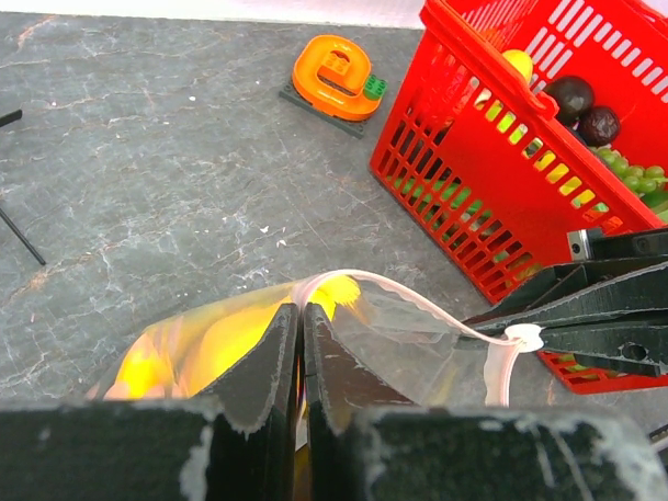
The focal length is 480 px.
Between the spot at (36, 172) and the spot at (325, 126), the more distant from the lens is the spot at (325, 126).
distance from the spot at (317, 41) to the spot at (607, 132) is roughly 0.403 m
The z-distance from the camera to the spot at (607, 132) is 0.618 m.
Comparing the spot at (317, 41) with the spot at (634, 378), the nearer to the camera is the spot at (634, 378).
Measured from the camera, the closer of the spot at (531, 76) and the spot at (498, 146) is the spot at (498, 146).
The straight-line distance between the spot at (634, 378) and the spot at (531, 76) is 0.409 m.
